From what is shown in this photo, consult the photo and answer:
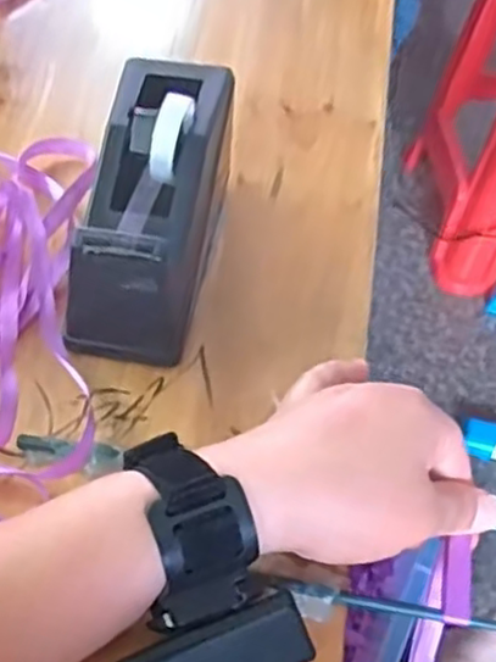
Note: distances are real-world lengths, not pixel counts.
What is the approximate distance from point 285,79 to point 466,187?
92.0 cm

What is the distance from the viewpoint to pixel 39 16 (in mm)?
610

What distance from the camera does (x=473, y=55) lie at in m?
1.555

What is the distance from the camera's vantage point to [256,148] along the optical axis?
526 millimetres

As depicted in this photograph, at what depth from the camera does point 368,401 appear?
32.2 cm

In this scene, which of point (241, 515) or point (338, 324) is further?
point (338, 324)

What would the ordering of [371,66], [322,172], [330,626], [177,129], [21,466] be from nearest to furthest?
[330,626] → [21,466] → [177,129] → [322,172] → [371,66]

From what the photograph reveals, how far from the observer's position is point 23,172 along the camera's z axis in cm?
48.7

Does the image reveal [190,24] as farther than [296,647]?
Yes

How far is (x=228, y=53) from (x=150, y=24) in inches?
2.49

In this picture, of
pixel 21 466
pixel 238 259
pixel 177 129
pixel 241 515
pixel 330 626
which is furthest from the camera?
pixel 238 259

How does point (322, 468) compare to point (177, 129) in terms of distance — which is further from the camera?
point (177, 129)

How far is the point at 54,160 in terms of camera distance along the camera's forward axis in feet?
1.655

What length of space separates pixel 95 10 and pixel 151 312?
0.321m

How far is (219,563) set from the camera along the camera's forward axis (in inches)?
10.59

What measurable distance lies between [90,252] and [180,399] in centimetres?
8.3

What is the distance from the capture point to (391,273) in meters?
1.509

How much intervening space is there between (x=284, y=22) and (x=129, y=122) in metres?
0.238

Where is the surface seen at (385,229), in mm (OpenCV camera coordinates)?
(237, -165, 1561)

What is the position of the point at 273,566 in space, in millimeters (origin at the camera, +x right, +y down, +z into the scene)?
(11, 99, 333)

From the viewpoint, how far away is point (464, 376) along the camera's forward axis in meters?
1.372

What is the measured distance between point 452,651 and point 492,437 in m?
0.417

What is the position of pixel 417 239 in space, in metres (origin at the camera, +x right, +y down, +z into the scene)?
(0.296, -0.149, 1.583)
